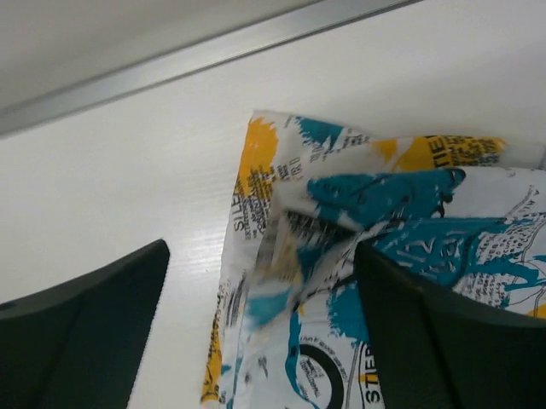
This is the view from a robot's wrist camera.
estimated depth of the metal strip at [214, 55]: 11.1 in.
the spot at [286, 317] distance from lens: 9.5 in.
additional distance the spot at [196, 326] beyond the spot at [520, 227]: 3.3 in.
the spot at [374, 294] distance from lens: 4.6 in.
shallower of the spot at [99, 146] and the spot at [469, 28]: The spot at [469, 28].
